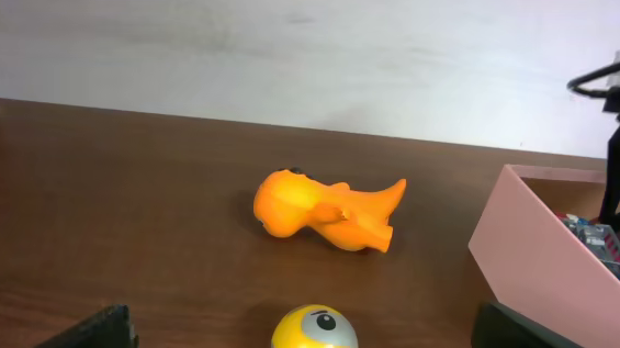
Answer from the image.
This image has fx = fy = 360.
(1) For the orange toy located at (346,214), what's the left/right correction for the gripper, in mm? A rough figure will do. Just the number. Positive means right.
Solution: 34
(2) In 3D, how far are the fingertips from the yellow ball located at (314,338), in mm? A rough figure will do. Just the number.
Solution: 136
(3) Ignoring left-right and up-down, how far ahead of the fingers along the tool axis is the orange toy located at (346,214), in mm? A rough figure will do. Just the number.
Solution: 209
